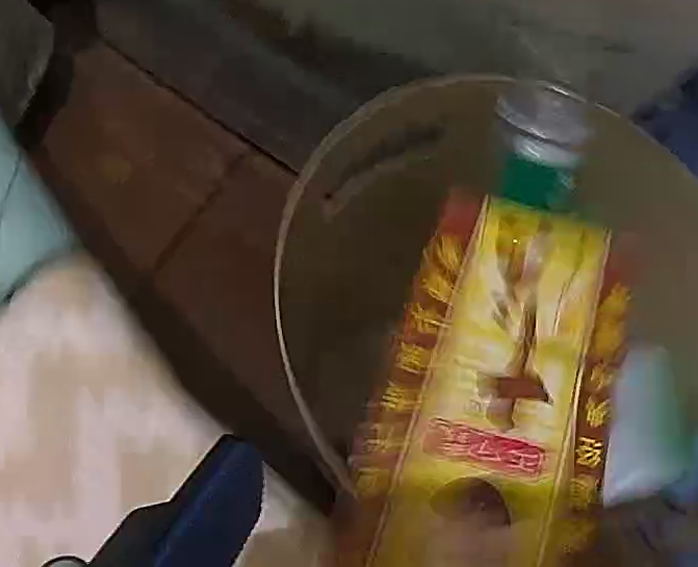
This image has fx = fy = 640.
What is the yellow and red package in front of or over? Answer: It is over a round container with a thin, pale rim.
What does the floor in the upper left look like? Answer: It is a dark floor of reddish-brown tiles.
When you look at this picture and think about how far things are from the camera, which would you say is nearer, the spot at pixel 291,152 or the spot at pixel 366,112? Answer: the spot at pixel 366,112
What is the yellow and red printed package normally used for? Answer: Holding and displaying a product
Quick check: how far is the spot at pixel 210,121 from the tan bin located at 317,236? Answer: about 27.4 cm
So which is further, the tan bin located at 317,236 or the spot at pixel 679,116? Answer: the spot at pixel 679,116
